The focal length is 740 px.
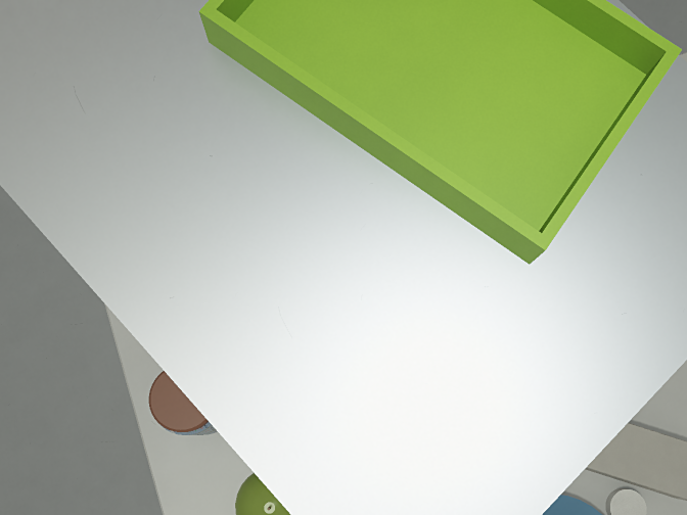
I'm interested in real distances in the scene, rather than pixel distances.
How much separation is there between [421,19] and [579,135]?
0.06 m

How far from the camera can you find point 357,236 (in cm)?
22.8

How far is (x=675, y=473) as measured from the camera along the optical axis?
0.72 meters

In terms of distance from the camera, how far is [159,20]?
24.4 cm

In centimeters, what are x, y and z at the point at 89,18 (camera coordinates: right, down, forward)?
(-8.2, -7.7, 24.4)

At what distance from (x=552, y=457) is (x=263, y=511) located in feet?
1.71

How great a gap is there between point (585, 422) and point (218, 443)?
0.60 metres

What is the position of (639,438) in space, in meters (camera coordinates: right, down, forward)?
(0.296, 0.181, 0.730)

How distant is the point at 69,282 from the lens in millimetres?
1610

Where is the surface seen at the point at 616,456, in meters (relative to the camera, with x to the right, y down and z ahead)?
(0.271, 0.197, 0.726)

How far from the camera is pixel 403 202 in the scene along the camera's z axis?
231 mm

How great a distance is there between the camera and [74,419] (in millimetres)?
1544

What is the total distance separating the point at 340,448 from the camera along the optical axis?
213mm

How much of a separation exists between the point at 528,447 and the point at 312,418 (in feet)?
0.21

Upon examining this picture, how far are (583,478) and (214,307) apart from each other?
0.64 m

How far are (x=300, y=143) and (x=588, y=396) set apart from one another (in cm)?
11.7

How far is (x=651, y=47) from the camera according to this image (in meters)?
0.23

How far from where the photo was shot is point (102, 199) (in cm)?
23.0
